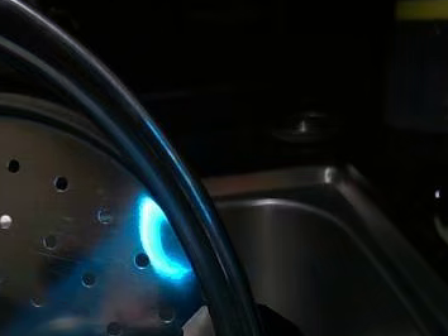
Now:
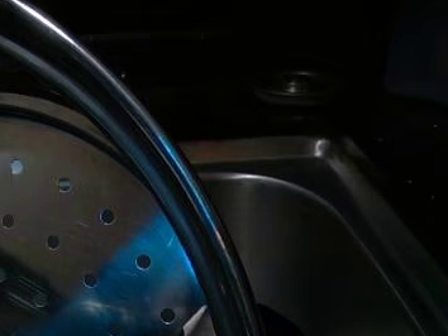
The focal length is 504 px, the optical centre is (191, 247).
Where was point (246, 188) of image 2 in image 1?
[265, 213]
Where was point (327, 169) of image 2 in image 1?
[335, 193]
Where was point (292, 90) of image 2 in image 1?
[303, 129]
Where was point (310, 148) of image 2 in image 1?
[320, 176]
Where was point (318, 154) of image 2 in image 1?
[327, 181]
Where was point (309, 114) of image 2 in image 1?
[318, 148]
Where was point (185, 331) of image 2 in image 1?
on the gripper
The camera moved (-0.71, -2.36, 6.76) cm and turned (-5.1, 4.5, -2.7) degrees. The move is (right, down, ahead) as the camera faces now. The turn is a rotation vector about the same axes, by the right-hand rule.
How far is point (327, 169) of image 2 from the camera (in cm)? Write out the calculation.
Match in image 1: (335, 193)
Lens distortion: small
Corrected for the turn = (335, 193) rotated by (5.1, -4.5, 2.7) degrees = (298, 154)
Parallax in x = 298 - 327 = -29 px
Pixels from centre = 298 - 191 = 107 px
Depth = (focal length · move right - pixels from centre · move ahead) / parallax = (504 · (-0.71) - 107 · 6.76) / (-29) = (-357.84 - 723.32) / (-29) = -1081.16 / (-29) = 37.3 cm
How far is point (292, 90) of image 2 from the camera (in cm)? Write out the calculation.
Match in image 1: (303, 129)
Lens distortion: small
Corrected for the turn = (303, 129) rotated by (5.1, -4.5, 2.7) degrees = (271, 87)
Parallax in x = 271 - 292 = -21 px
Pixels from centre = 271 - 191 = 80 px
Depth = (focal length · move right - pixels from centre · move ahead) / parallax = (504 · (-0.71) - 80 · 6.76) / (-21) = (-357.84 - 540.8) / (-21) = -898.64 / (-21) = 42.8 cm
